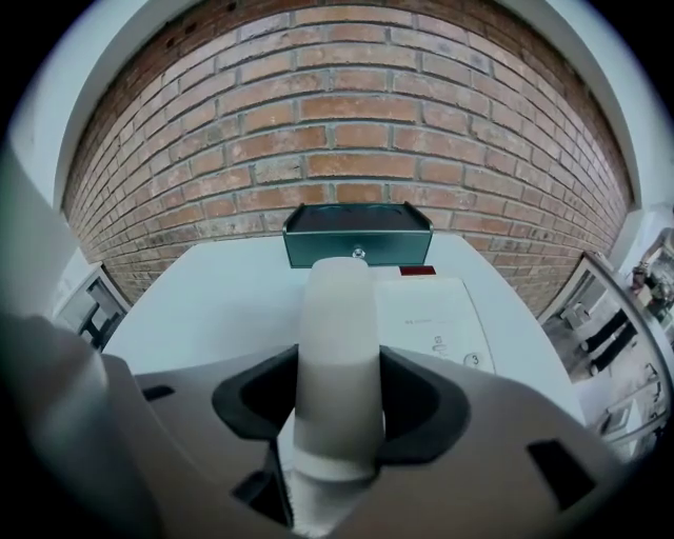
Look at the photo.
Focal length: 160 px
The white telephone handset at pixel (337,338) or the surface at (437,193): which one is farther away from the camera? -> The surface at (437,193)
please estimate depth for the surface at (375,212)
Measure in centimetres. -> Roughly 30.7 cm
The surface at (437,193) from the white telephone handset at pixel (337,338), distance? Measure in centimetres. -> Roughly 39.6 cm
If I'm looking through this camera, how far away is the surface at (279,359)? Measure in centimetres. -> Roughly 8.2 cm
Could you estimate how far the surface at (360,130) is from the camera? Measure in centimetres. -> Roughly 25.4 cm
